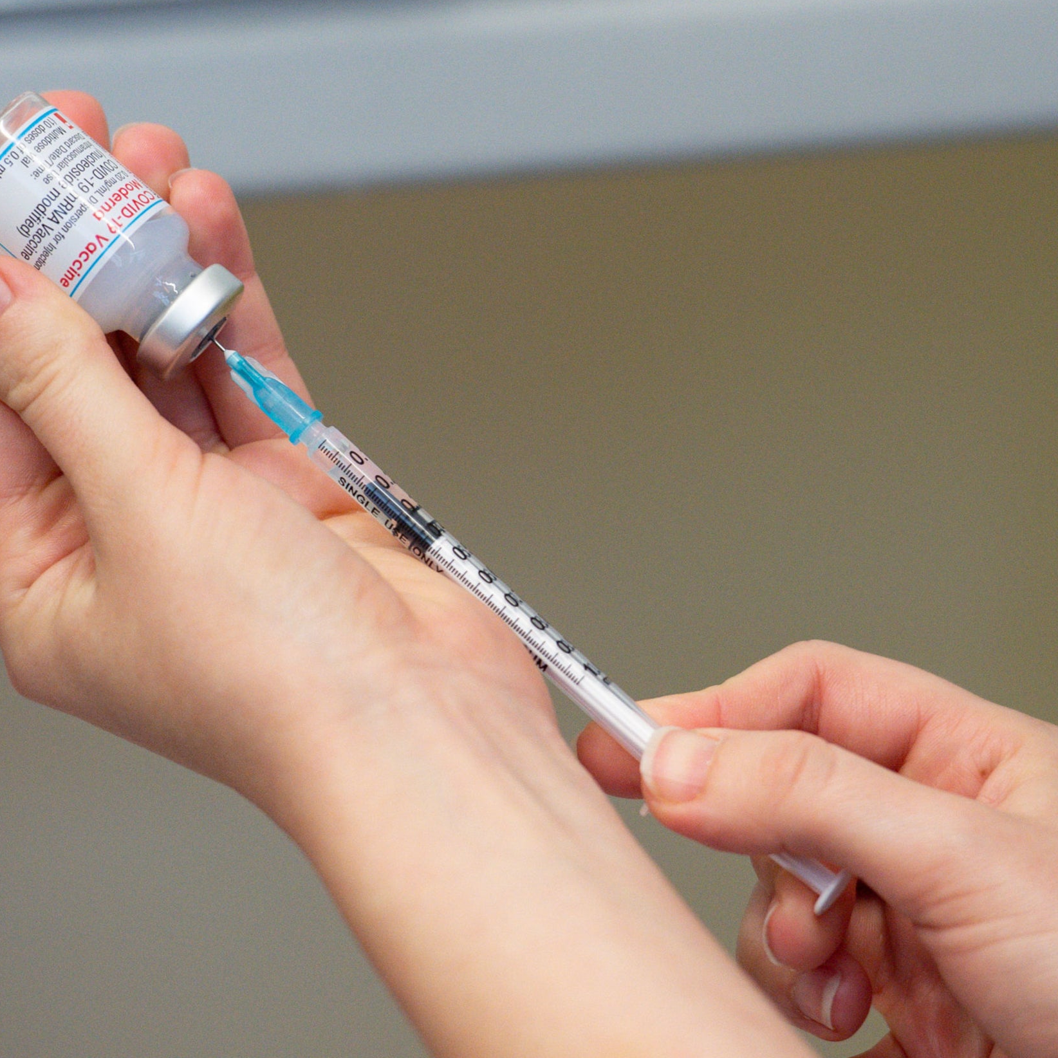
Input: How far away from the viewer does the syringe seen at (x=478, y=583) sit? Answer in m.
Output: 0.353 metres.
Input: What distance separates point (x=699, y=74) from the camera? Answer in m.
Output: 0.321 metres.
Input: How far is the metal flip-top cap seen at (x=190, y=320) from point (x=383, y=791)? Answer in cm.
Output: 8.7 centimetres.
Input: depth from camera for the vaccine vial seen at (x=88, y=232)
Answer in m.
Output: 0.318 metres.
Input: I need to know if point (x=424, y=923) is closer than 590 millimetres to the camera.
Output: Yes.
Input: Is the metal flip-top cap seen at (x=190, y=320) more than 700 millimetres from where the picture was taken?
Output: No.
